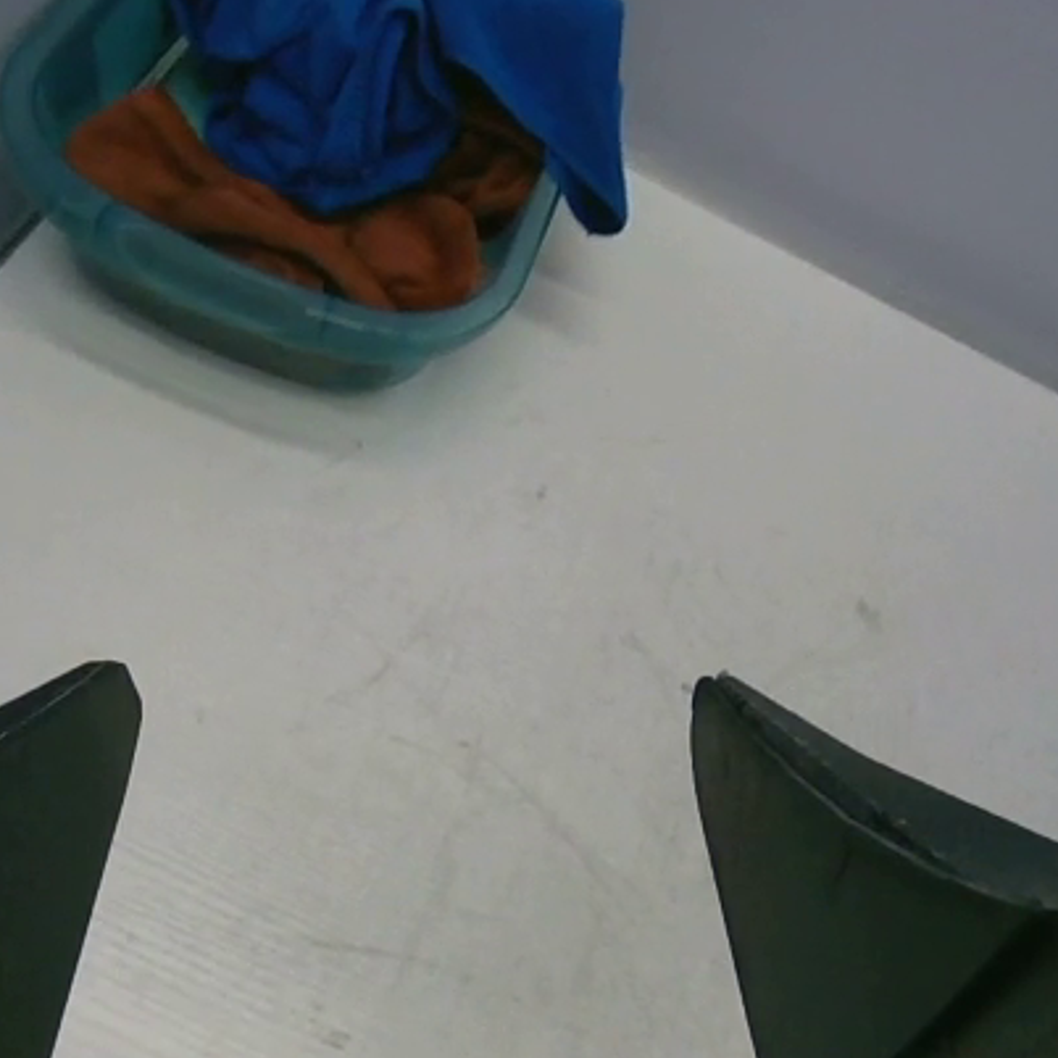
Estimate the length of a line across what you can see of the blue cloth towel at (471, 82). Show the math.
Physical size: about 20.9 cm
Edges: (217, 82), (619, 82)
Size in the image = 619 - 217 = 402 px
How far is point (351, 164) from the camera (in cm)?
50.2
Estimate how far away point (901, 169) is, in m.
0.663
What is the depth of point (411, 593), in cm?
48.1
